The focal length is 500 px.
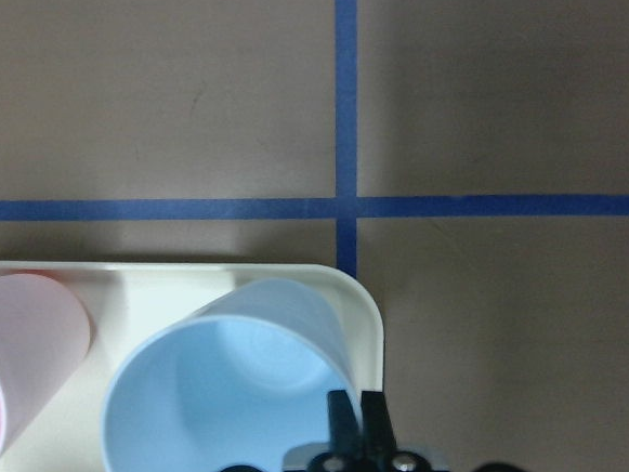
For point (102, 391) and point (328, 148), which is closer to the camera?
point (328, 148)

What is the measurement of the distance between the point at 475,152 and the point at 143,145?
0.517ft

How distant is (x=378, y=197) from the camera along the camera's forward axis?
0.788ft

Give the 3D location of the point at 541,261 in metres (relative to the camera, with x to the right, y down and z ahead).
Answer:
(0.110, 0.012, 0.240)

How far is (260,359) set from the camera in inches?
8.74

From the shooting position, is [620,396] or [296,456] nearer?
[296,456]

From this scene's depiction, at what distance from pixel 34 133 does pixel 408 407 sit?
0.754ft

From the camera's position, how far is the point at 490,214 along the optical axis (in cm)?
23.8

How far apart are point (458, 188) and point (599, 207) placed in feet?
0.219

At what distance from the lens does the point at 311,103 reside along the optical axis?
23.5cm

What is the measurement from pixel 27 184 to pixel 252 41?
0.130 metres

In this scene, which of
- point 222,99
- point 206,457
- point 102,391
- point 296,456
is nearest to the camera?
point 296,456

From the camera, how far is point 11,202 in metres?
0.251

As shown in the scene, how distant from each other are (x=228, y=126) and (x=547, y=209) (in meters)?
0.156

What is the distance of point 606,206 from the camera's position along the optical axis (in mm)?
234

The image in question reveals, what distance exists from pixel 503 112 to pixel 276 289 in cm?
13.2

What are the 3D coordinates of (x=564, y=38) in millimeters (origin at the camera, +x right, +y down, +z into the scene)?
(112, -89, 223)

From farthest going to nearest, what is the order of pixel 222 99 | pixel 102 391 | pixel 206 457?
1. pixel 102 391
2. pixel 222 99
3. pixel 206 457

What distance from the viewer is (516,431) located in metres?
0.255

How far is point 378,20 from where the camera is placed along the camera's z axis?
0.744 feet

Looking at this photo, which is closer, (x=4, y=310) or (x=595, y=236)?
(x=4, y=310)

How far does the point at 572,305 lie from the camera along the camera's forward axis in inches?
9.57

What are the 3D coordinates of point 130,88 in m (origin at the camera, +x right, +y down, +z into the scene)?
(-0.086, -0.070, 0.239)
